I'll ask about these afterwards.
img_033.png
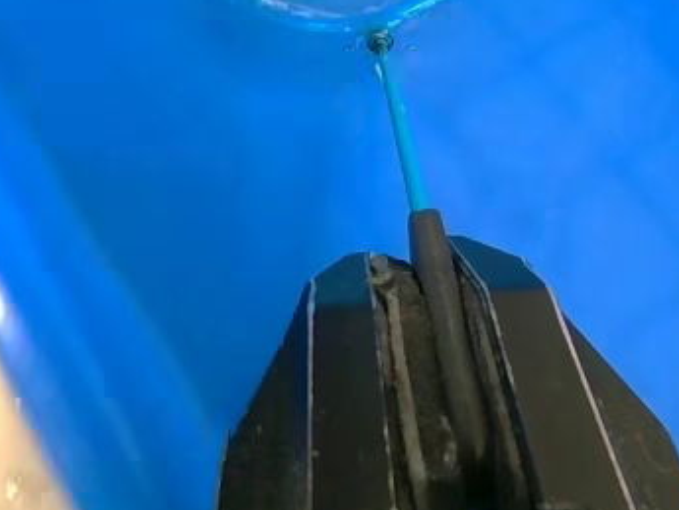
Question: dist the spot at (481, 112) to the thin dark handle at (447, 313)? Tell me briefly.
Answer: About 4.1 inches, straight-line.

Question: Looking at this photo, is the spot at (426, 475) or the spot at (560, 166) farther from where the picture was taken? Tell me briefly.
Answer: The spot at (560, 166) is the more distant one.

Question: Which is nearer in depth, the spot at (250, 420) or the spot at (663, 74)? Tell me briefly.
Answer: The spot at (250, 420) is closer to the camera.

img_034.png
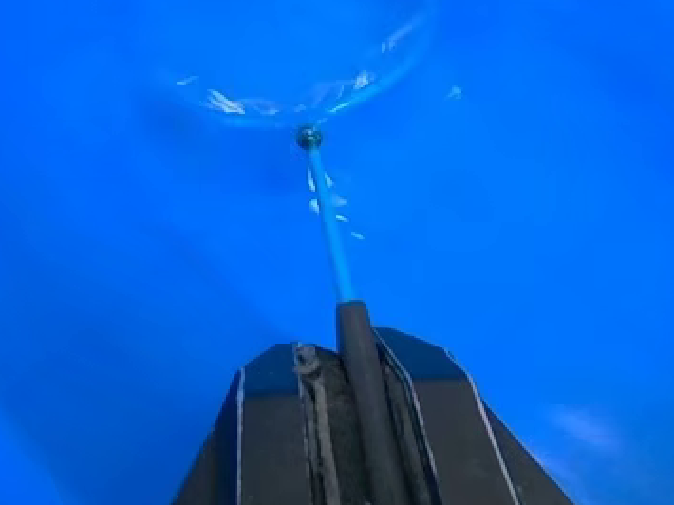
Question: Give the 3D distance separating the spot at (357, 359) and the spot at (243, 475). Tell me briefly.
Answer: Roughly 0.8 inches.

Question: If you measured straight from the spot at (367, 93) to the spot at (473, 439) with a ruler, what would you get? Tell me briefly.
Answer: About 4.8 inches apart.

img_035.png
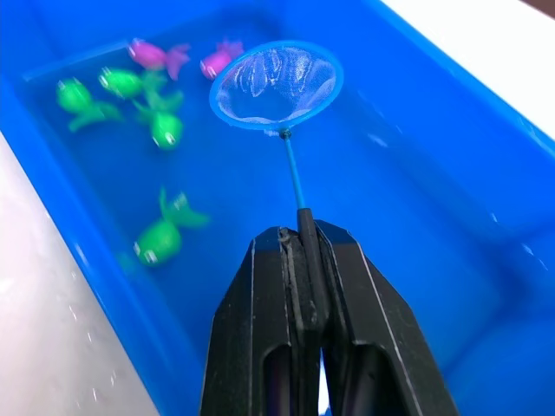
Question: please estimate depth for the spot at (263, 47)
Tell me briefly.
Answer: Estimated at 7.4 inches.

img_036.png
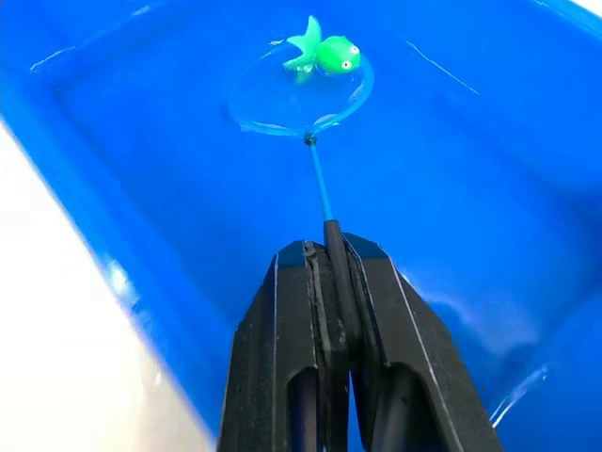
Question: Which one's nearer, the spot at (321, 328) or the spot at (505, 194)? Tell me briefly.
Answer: The spot at (321, 328) is closest.

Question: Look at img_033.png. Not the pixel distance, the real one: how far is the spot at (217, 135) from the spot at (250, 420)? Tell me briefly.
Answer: Straight line: 4.3 inches.

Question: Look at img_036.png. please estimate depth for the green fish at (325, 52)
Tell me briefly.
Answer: I'd say 6.8 inches.

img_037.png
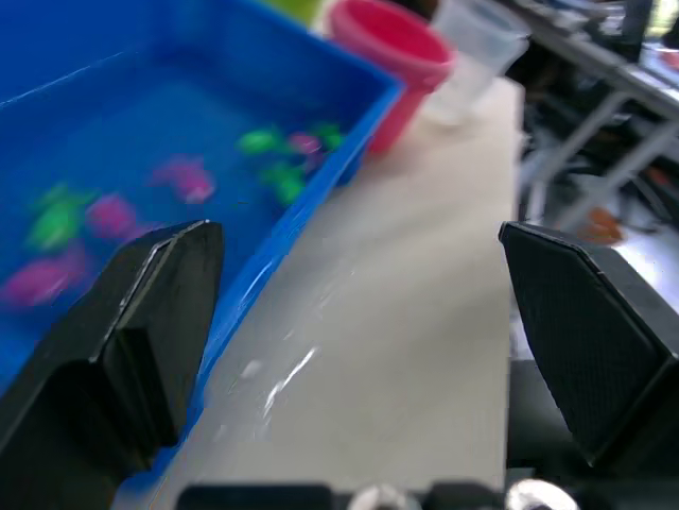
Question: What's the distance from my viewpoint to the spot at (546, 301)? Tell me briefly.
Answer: About 3.1 inches from the camera.

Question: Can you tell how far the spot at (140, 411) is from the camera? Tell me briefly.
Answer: Approximately 2.5 inches.

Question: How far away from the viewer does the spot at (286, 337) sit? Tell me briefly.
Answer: The depth is 9.4 inches.

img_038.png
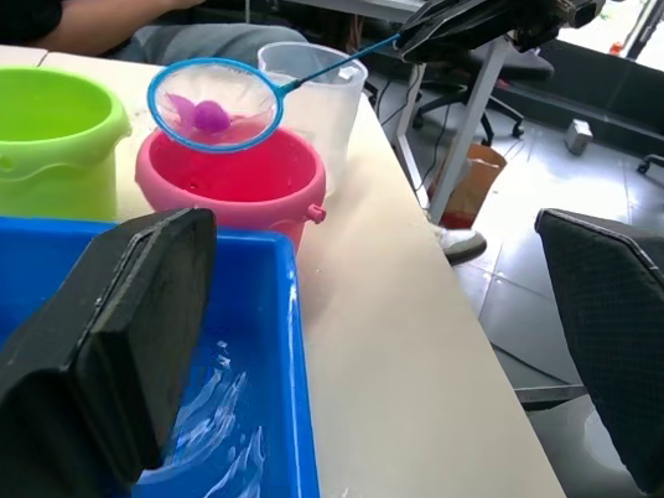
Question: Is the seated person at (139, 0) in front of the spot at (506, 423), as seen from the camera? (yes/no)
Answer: no

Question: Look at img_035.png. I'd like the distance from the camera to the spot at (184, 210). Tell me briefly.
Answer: I'd estimate 7.1 inches.

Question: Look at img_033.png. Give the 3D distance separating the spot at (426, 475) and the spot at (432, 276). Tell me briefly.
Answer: My estimate is 0.9 inches.

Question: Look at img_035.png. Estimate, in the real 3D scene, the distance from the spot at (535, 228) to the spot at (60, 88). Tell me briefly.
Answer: Straight line: 11.2 inches.

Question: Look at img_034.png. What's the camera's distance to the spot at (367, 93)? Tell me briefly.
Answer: Roughly 7.0 inches from the viewpoint.

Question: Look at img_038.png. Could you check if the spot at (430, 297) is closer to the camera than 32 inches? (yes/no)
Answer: yes

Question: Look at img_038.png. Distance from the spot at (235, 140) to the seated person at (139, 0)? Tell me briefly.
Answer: Straight line: 29.4 inches.

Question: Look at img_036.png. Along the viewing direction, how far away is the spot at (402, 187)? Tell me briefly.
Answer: 6.9 inches, roughly.

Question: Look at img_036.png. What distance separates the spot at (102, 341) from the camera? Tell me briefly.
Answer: Approximately 6.2 inches.

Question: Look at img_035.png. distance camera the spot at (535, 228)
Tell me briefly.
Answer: Estimated at 7.0 inches.

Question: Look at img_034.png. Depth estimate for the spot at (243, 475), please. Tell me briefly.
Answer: The camera is 2.5 inches from the spot at (243, 475).

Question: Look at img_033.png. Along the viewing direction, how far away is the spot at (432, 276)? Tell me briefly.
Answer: Estimated at 3.1 inches.

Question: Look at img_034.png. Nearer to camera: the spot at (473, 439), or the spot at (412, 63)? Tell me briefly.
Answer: It looks like the spot at (473, 439) is nearer.

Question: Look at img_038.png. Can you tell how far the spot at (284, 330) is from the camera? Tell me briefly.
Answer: About 8.5 inches.

